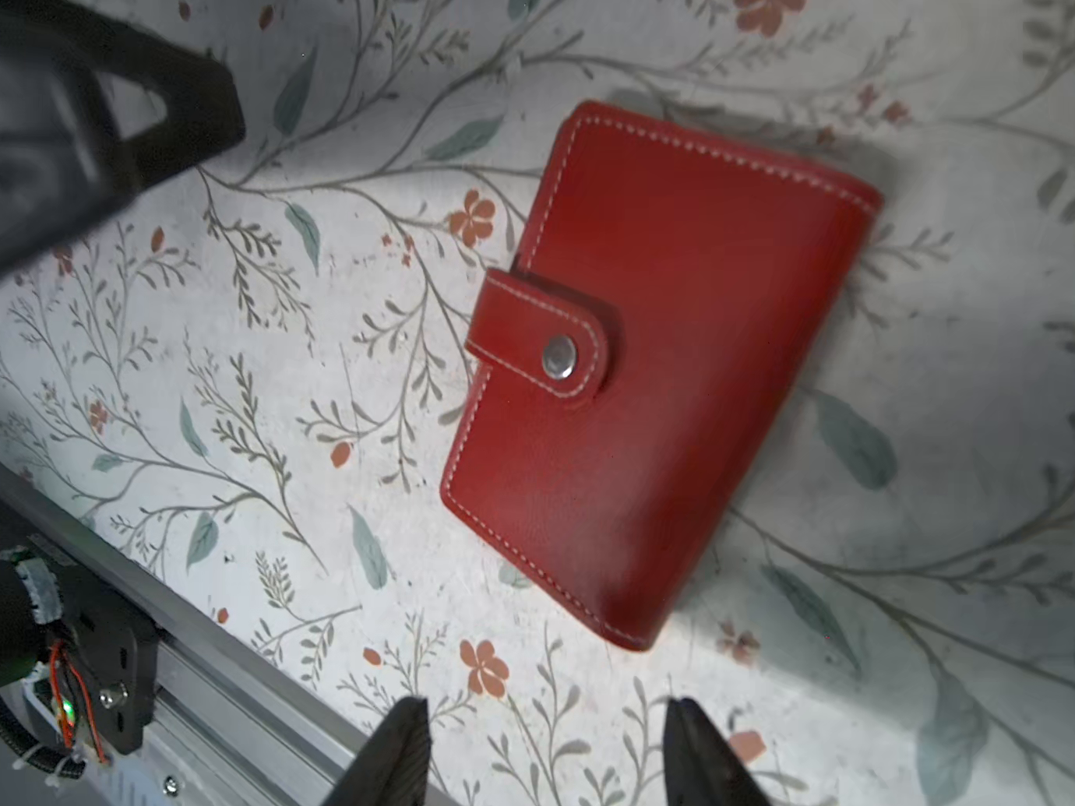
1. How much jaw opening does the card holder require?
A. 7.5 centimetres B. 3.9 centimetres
A. 7.5 centimetres
